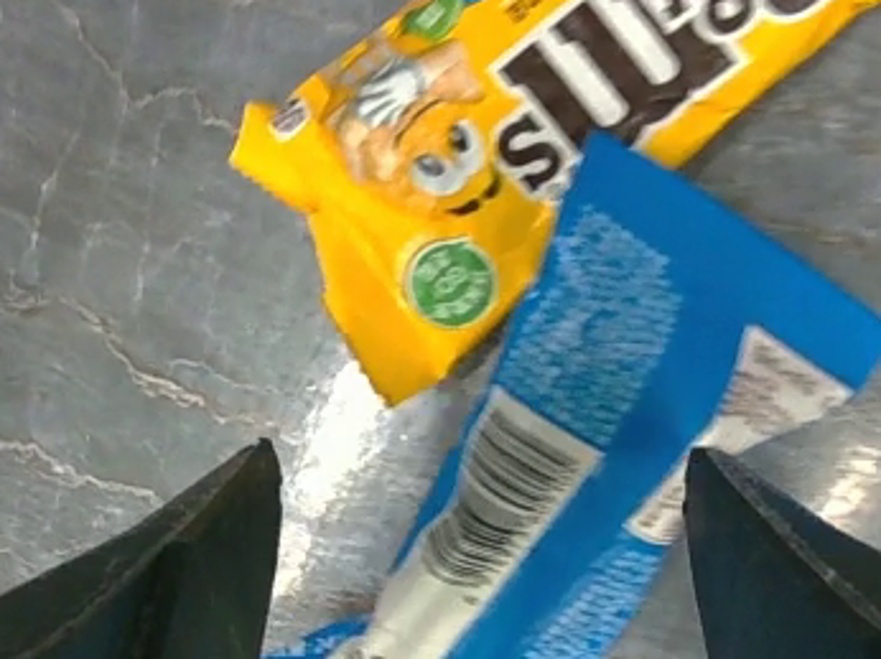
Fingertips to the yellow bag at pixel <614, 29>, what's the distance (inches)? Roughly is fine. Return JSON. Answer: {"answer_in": 3}
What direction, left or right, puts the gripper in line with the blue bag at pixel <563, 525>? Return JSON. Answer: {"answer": "right"}
